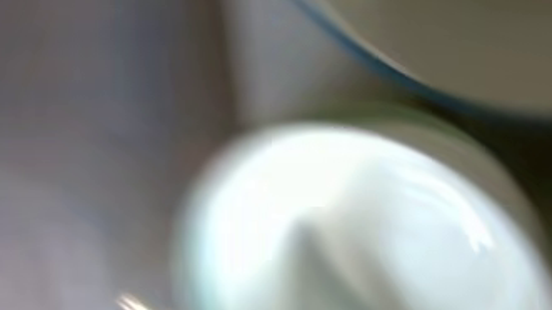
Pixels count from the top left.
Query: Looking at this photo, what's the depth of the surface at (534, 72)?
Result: I'd estimate 16.8 centimetres.
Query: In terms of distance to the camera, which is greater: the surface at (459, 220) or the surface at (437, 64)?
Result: The surface at (459, 220) is further.
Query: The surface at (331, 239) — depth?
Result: That's 22.0 centimetres.
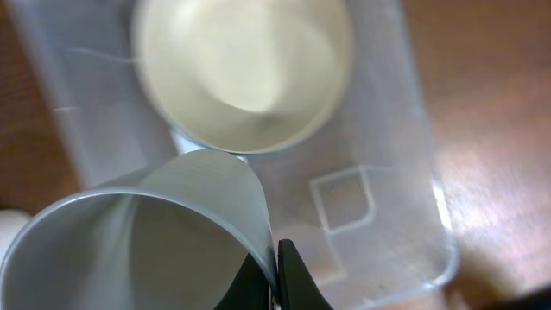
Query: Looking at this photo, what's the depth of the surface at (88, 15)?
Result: I'd estimate 33.1 centimetres.
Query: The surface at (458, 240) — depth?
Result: That's 38.9 centimetres.
